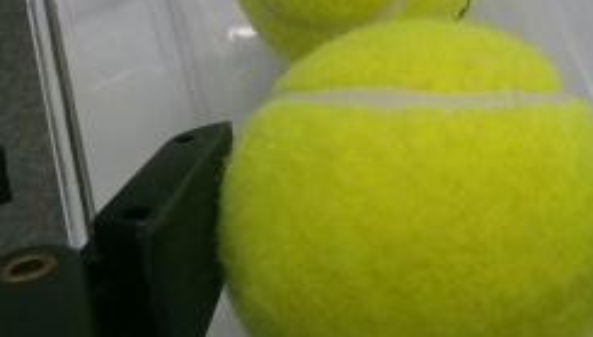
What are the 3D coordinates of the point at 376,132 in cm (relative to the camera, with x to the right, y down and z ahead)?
(1.2, -0.5, 7.6)

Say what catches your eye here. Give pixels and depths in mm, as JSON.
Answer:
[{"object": "tennis ball", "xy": [422, 221], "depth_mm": 71}]

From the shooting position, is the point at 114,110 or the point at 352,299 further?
the point at 114,110

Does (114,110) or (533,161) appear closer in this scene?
(533,161)

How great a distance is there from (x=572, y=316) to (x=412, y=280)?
1.05 inches

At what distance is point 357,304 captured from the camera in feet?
0.24

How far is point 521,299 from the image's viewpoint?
2.76 inches

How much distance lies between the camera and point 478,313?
7.0cm

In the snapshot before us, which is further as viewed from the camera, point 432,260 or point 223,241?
point 223,241

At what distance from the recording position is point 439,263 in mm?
70

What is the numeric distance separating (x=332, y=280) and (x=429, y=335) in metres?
0.02

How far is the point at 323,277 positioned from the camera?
0.08 metres

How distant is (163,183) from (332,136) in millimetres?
29

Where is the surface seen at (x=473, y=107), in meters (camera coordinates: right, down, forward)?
(0.026, -0.009, 0.076)

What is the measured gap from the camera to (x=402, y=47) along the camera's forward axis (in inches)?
3.34

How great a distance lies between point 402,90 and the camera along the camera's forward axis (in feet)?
0.26

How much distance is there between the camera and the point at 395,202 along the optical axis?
0.236 ft
